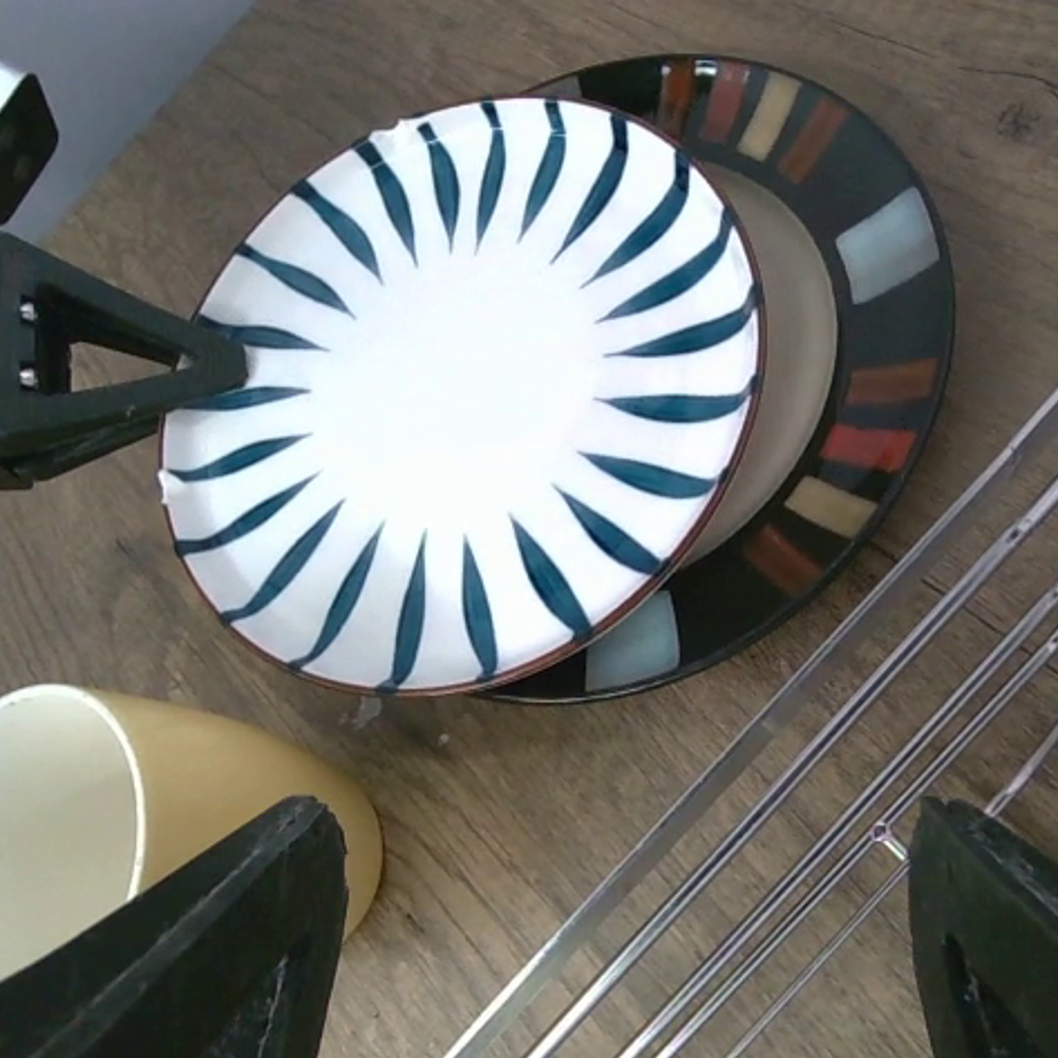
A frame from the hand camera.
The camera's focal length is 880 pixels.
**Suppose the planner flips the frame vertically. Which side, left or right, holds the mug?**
left

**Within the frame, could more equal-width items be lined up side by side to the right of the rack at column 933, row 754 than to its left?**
no

